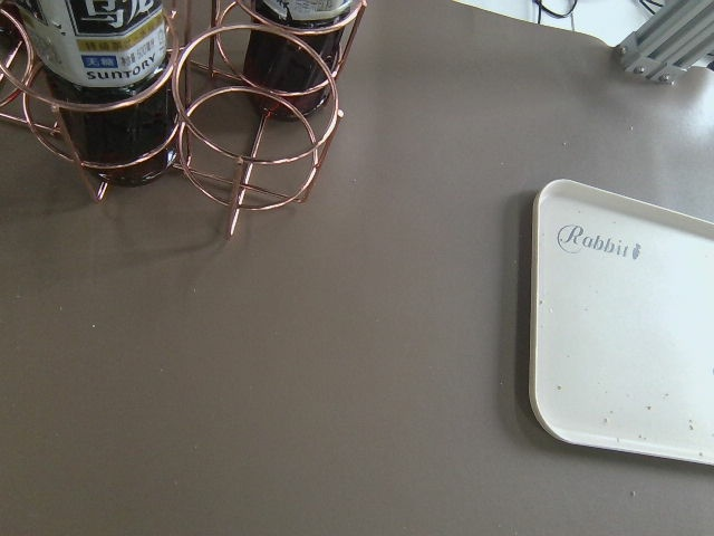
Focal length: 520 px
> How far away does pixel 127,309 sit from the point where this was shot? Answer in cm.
33.4 cm
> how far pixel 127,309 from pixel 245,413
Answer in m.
0.101 m
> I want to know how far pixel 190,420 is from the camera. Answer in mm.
325 mm
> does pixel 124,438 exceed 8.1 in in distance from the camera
Yes
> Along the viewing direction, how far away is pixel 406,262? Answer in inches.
15.7 in
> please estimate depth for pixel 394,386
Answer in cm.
36.8 cm
